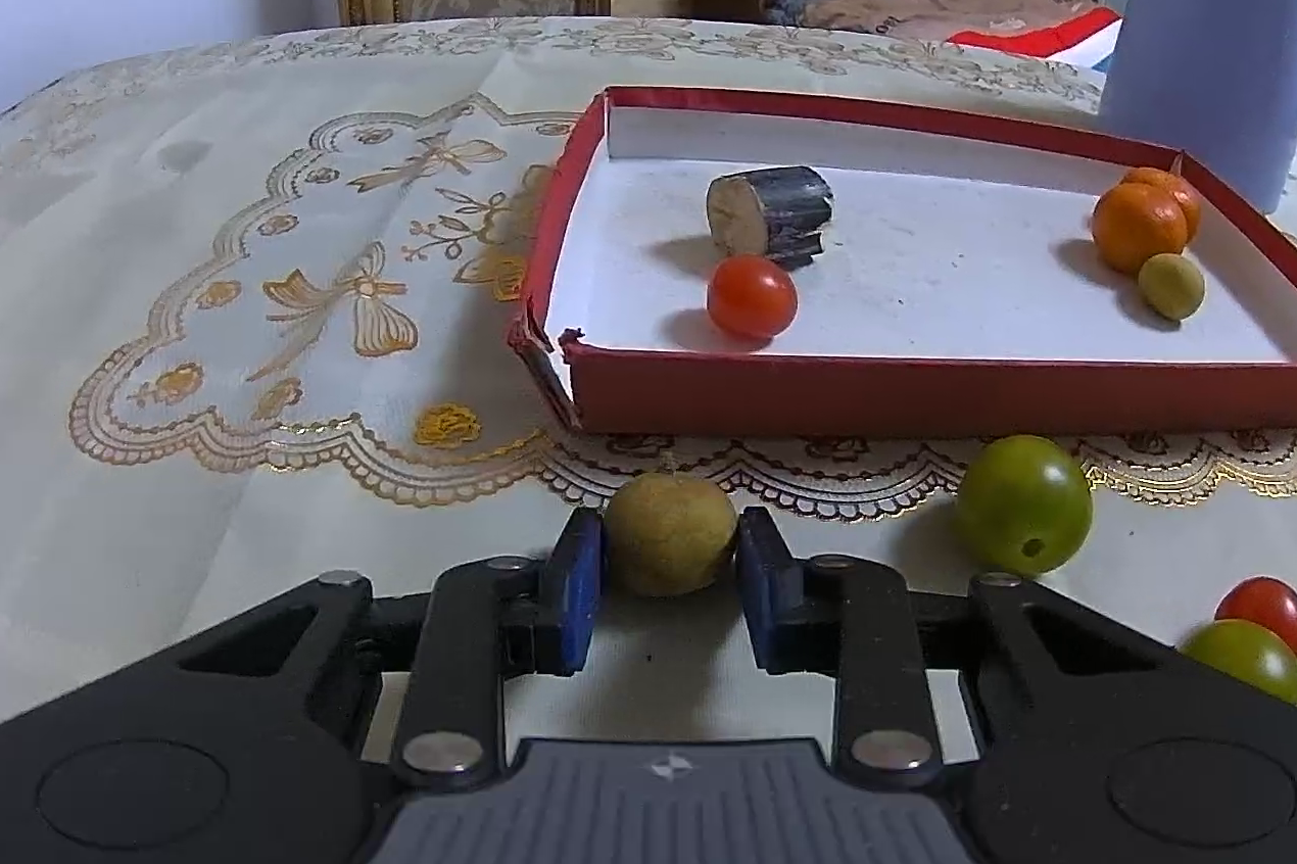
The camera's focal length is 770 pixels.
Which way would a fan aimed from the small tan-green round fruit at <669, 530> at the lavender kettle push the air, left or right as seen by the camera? right
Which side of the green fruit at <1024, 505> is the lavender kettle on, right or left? right
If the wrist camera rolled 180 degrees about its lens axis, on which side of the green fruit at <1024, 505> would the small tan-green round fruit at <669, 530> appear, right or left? right
